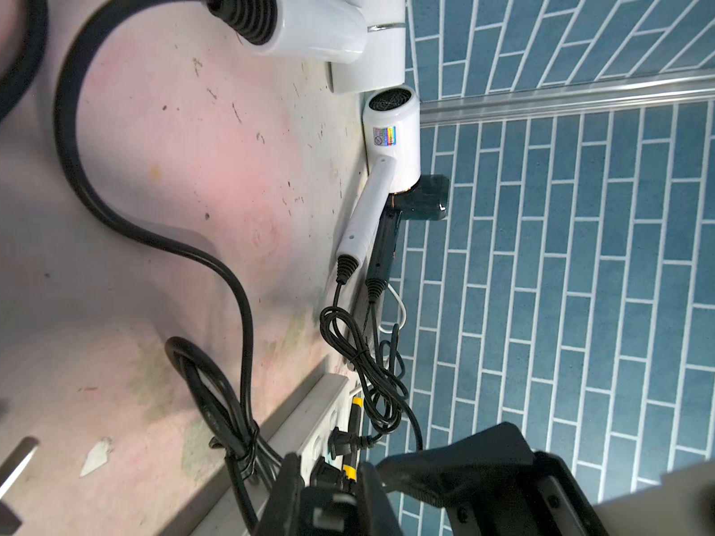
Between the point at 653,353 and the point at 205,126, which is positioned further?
the point at 653,353

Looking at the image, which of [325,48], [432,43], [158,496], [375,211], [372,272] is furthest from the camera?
[432,43]

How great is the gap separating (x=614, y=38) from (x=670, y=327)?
0.431 m

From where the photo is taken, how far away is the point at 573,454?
58.2 centimetres

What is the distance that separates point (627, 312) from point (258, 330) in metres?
0.652

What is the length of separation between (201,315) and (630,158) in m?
0.731

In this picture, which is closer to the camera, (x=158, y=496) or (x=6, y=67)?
(x=6, y=67)

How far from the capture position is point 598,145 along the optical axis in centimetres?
60.5

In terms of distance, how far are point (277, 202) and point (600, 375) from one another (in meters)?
0.649

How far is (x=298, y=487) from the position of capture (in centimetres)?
7.0

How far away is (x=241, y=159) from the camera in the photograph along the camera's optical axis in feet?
0.547

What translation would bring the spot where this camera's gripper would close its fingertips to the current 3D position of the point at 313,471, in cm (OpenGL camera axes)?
(-2.4, -9.6, -13.7)

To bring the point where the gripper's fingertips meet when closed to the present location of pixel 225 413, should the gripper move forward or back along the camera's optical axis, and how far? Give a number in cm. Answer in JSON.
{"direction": "forward", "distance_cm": 3.8}

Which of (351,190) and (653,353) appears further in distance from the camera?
(653,353)

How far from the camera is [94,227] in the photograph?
0.303ft

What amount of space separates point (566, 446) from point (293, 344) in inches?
23.63

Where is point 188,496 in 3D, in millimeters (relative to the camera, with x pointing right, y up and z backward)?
(-89, -113, -141)

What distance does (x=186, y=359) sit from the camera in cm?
12.4

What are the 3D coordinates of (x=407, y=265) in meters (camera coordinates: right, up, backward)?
(0.100, 0.002, -0.657)

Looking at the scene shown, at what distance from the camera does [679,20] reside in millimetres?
466

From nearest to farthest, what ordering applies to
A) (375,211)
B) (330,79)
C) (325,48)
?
(325,48) → (330,79) → (375,211)

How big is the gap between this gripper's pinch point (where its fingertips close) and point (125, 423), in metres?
0.082

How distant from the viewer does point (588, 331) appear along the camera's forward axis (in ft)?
1.932

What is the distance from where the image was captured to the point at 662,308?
22.45 inches

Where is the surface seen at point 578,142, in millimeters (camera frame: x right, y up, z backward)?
(388, 208, -610)

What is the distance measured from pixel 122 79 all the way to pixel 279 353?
18.1cm

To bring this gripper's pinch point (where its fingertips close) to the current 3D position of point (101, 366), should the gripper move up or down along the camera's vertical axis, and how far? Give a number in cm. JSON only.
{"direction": "up", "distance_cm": 2.3}
